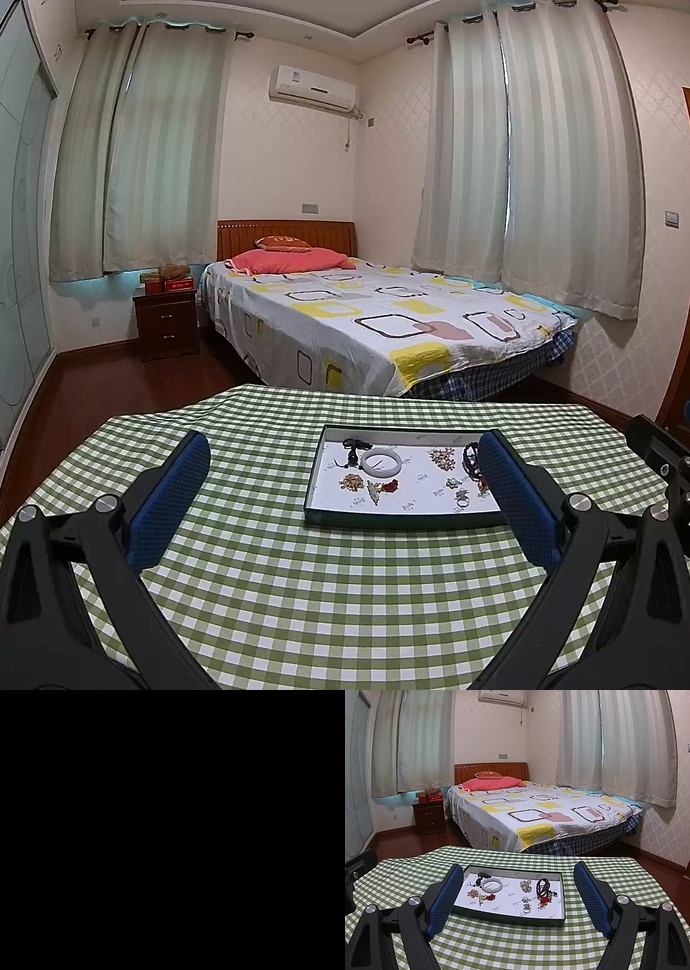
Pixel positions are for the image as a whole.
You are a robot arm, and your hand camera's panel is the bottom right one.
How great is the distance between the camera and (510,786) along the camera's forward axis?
2.449 m

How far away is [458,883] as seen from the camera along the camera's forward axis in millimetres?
107

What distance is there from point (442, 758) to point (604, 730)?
7.471ft

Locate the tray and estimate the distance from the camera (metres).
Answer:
(511,916), 0.375 metres

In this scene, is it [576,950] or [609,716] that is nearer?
[576,950]

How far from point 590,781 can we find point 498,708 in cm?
211.1

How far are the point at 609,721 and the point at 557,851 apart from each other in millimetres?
1623

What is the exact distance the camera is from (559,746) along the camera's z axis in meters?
2.176

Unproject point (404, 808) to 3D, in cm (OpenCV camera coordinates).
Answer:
(-176.1, -30.2, 223.1)

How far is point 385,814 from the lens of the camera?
209.2 cm

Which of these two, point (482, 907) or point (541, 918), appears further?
point (482, 907)

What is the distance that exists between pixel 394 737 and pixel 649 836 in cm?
348.5

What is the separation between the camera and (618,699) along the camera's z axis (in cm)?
122.0

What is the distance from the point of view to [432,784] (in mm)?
2284

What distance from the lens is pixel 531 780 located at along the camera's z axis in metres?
3.101

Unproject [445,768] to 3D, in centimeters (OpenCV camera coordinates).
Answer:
(-109.0, -92.4, 232.0)

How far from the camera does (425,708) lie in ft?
6.000

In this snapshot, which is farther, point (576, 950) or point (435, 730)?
point (435, 730)
